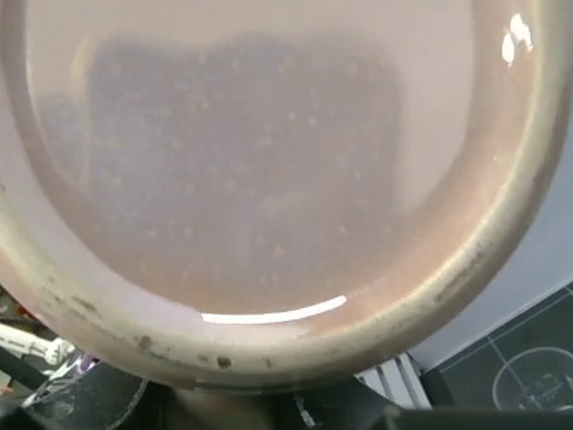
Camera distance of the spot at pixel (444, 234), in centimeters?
7.8cm.

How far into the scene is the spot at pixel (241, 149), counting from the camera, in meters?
0.074m.

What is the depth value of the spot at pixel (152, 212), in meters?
0.073m.

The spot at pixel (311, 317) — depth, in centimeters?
7.6cm.

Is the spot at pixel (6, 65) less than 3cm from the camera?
No.

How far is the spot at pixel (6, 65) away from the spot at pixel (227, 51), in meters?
0.029m.

